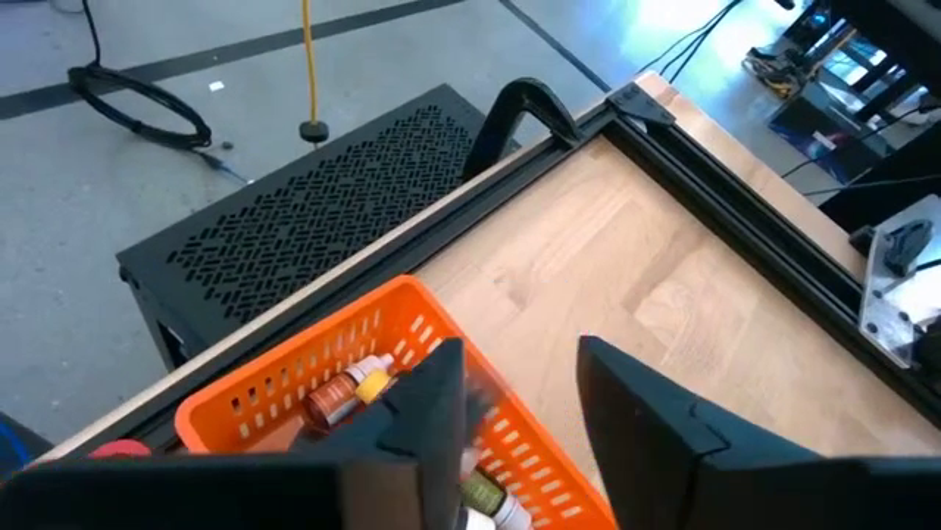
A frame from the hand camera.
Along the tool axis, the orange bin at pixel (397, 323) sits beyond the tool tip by 4.7 inches.
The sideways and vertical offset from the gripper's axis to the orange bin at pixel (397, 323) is 1.9 inches left and 2.0 inches down.
